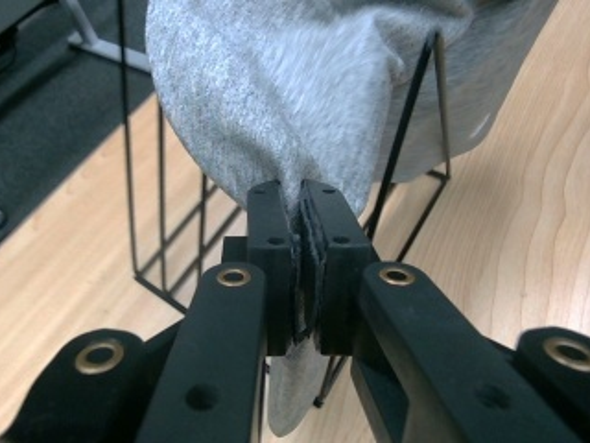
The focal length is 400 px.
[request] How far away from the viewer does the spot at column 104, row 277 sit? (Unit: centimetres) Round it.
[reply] 30
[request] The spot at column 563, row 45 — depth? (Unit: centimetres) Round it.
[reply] 38
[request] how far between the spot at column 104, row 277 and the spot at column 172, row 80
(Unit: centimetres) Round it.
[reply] 22
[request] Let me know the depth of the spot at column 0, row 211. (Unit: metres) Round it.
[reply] 1.15
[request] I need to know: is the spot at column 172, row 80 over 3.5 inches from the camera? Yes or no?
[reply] Yes.
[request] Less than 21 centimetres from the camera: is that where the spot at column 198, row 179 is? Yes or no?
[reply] No.
